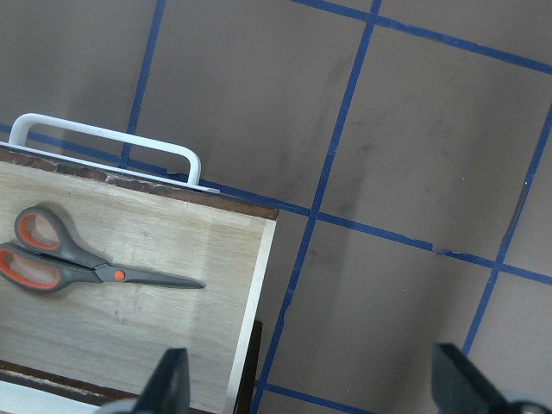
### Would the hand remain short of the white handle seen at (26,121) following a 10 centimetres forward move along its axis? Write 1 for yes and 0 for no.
1

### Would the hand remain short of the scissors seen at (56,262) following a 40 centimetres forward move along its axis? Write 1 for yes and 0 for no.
0

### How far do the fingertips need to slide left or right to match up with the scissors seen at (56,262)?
left by 22.5 centimetres

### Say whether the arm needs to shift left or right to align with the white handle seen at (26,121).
left

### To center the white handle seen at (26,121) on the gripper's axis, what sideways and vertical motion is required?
left by 23.2 centimetres, up by 11.6 centimetres

